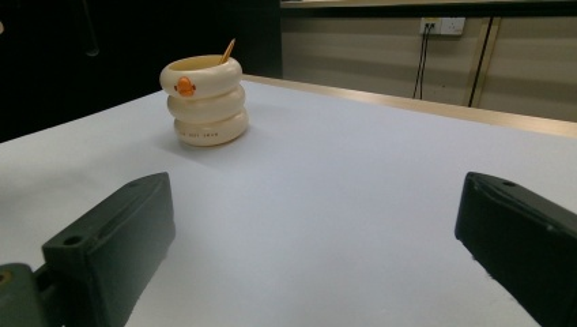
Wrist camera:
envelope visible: Nope
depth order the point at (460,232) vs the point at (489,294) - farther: The point at (489,294)
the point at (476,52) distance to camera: 126.7 centimetres
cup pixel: (204,102)
